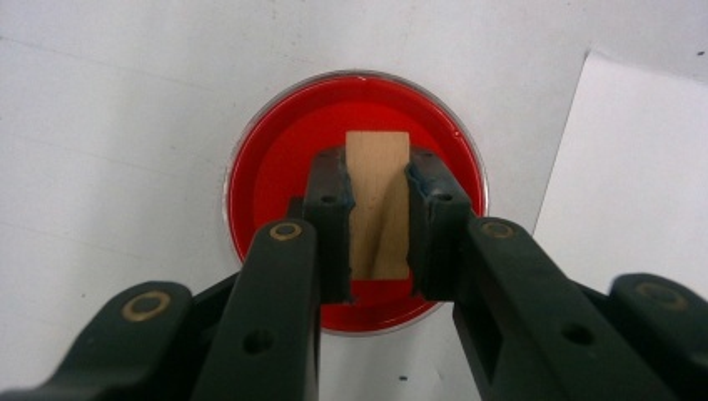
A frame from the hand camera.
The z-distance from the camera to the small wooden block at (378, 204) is 0.094 m.
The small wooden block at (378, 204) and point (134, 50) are 0.096 m apart.
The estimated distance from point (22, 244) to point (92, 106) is 0.053 m.
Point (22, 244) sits 0.123 m from the camera.
